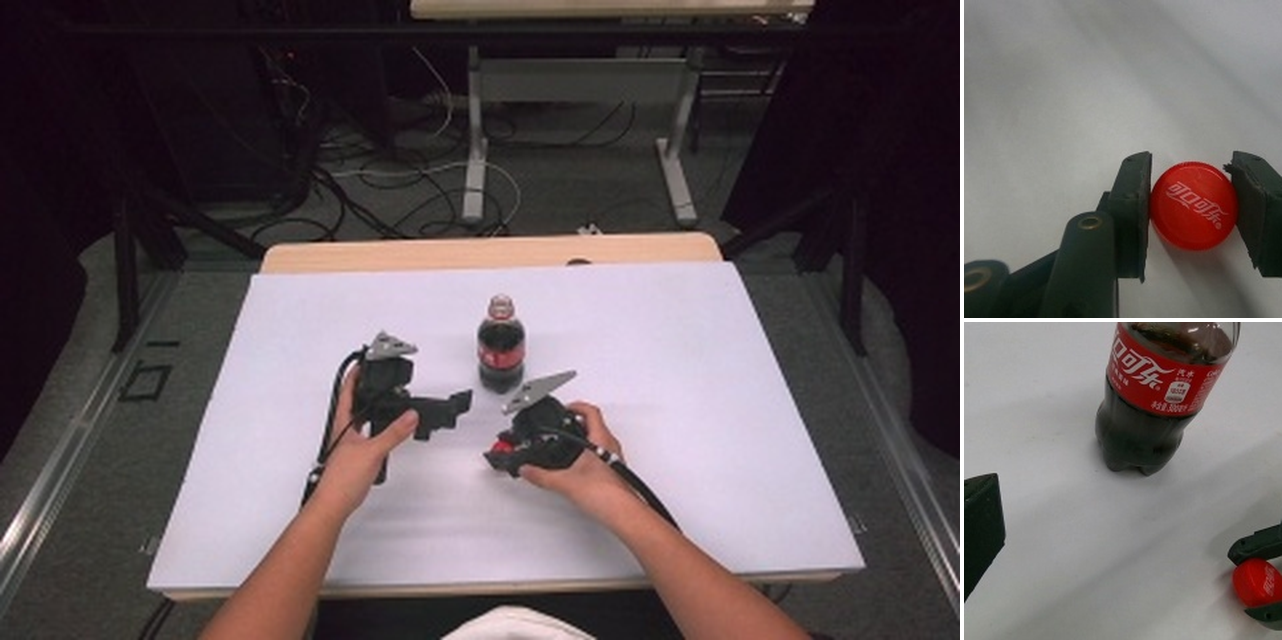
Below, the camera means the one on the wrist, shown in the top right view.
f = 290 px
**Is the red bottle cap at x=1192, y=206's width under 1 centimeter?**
no

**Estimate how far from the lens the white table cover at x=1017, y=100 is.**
15.0 centimeters

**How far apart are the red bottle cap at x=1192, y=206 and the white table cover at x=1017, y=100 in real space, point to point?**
11.9 centimeters

